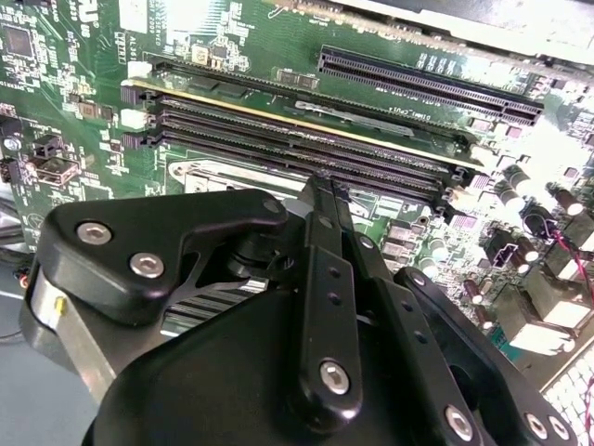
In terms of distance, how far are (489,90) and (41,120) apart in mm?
205

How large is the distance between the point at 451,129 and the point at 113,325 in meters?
0.146

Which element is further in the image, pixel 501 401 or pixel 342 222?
pixel 342 222

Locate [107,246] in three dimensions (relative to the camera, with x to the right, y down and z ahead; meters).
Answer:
(-0.036, 0.005, 0.071)

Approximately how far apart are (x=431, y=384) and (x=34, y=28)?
0.651ft

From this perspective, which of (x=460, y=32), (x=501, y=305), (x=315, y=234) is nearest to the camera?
(x=460, y=32)

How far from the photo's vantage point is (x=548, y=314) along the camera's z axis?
173 mm

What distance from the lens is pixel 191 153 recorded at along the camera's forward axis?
0.591 ft

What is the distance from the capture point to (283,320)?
80 millimetres

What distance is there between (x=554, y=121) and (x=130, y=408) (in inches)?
7.06

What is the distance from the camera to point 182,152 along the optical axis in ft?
0.591

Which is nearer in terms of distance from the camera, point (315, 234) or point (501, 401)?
point (501, 401)

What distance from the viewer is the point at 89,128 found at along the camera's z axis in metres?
0.179

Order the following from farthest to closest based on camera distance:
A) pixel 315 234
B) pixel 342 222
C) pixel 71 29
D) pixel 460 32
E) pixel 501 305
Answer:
pixel 501 305 → pixel 71 29 → pixel 342 222 → pixel 315 234 → pixel 460 32

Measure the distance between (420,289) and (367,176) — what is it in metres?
0.074

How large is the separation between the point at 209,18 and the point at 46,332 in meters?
0.126

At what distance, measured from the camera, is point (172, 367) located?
0.059 metres

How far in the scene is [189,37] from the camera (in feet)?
0.495

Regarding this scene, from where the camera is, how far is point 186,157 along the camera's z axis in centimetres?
18.1

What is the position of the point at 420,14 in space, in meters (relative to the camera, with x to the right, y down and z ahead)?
(0.027, -0.044, 0.078)

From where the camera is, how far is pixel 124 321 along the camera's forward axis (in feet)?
0.230

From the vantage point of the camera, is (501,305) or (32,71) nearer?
(32,71)

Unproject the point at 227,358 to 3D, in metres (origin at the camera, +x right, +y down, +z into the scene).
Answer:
(-0.012, 0.024, 0.066)
